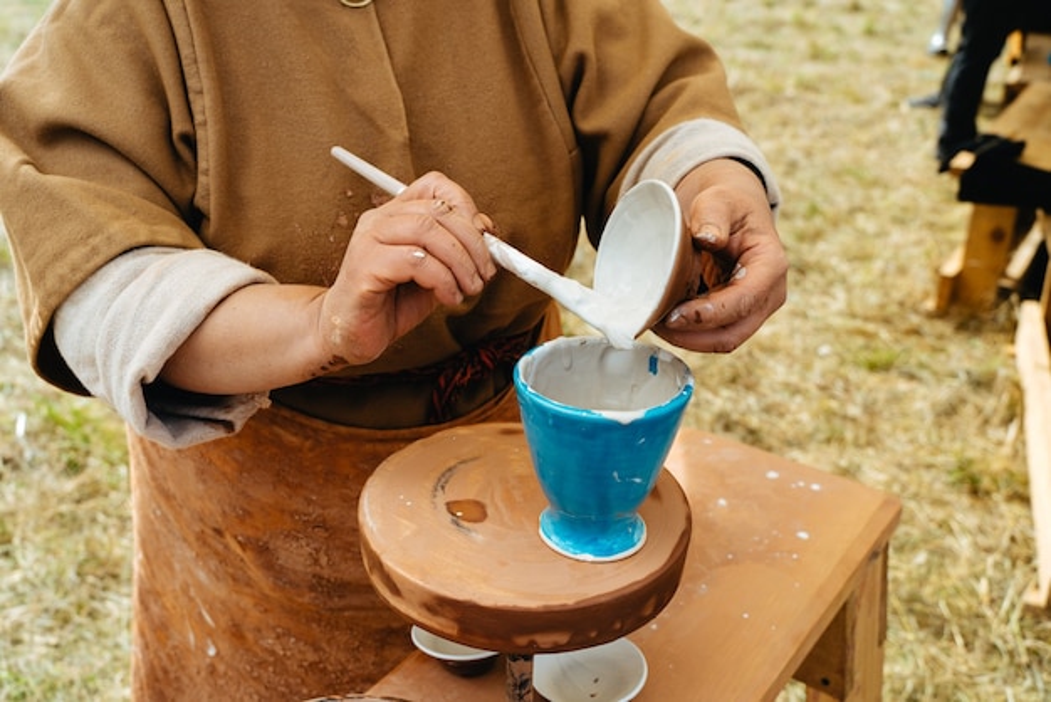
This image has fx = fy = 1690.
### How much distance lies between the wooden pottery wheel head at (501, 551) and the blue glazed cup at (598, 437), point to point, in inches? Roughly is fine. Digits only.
4

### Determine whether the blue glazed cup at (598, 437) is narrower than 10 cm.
Yes

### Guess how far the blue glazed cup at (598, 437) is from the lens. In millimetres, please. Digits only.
859

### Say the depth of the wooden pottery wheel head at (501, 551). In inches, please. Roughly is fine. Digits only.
36

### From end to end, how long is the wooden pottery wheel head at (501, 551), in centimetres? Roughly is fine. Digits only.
18

